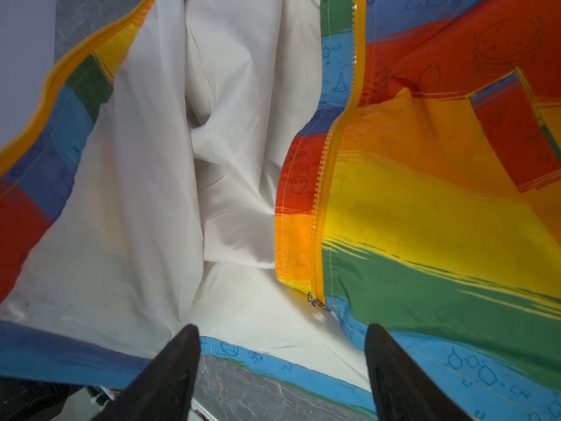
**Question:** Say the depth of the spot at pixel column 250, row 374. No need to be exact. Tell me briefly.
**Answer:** Roughly 0.27 m.

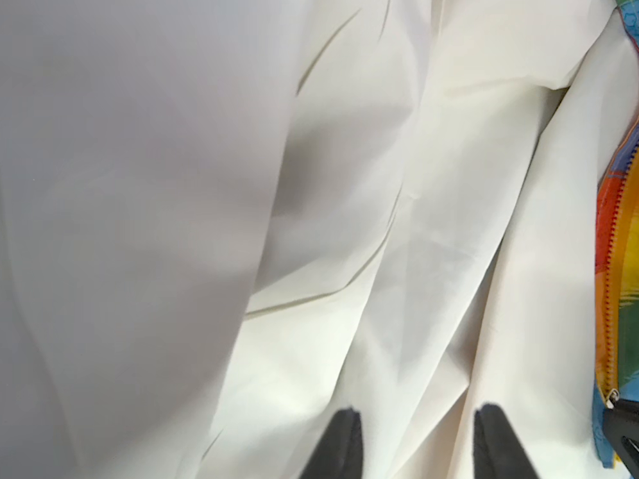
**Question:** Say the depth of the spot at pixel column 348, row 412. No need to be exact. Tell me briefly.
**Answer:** Roughly 0.09 m.

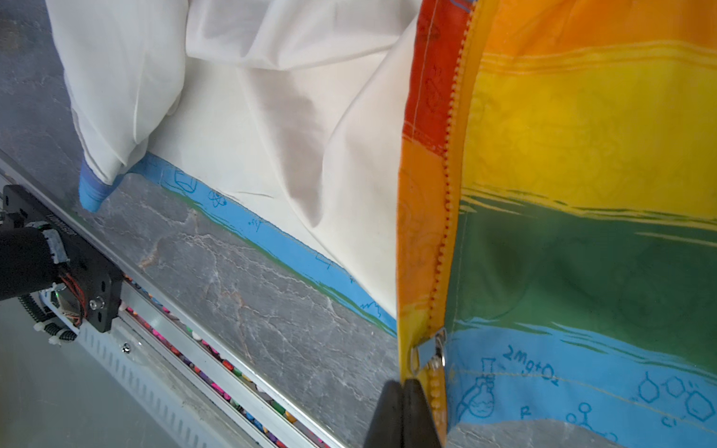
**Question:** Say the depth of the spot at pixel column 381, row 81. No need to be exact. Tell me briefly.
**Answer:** Roughly 0.16 m.

